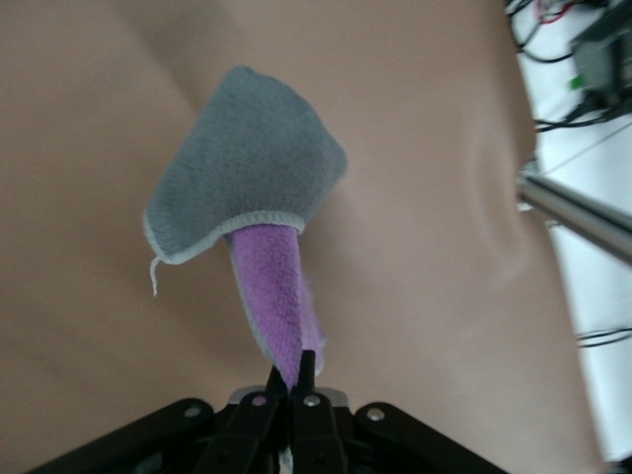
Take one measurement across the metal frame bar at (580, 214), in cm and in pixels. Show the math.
Real size ≈ 4.7 cm
Edges: (571, 230), (590, 198)
Size in the image = sqrt((590 - 571)^2 + (230 - 198)^2) = 37 px
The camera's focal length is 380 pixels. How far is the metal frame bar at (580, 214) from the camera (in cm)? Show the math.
Depth = focal length * real size / size in the image = 380 * 4.7 / 37 = 48.3 cm
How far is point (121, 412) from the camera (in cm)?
65.0
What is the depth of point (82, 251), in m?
0.503
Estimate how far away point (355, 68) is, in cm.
47.1
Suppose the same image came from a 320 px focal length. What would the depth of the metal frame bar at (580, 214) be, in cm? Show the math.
Depth = focal length * real size / size in the image = 320 * 4.7 / 37 = 40.6 cm
